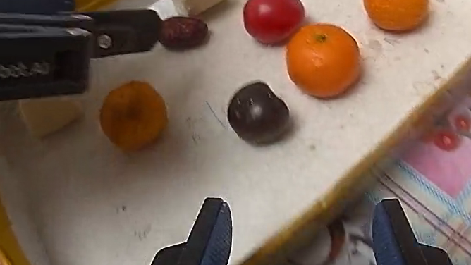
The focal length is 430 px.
A gripper closing on the dark round fruit at pixel <259, 115> needs an opening of about 2.8 cm.
From the tray at pixel <79, 213> to the dark round fruit at pixel <259, 115> it is 9.9 cm.
The tray lies at roughly 18.1 cm from the camera.
